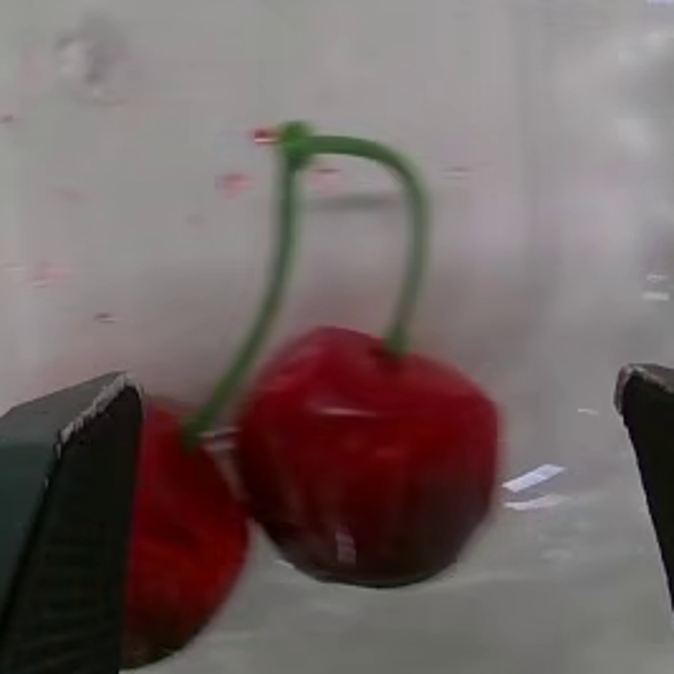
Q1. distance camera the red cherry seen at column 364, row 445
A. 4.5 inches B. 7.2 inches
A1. A

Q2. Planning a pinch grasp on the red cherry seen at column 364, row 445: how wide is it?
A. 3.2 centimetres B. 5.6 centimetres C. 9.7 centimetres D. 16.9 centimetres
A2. A

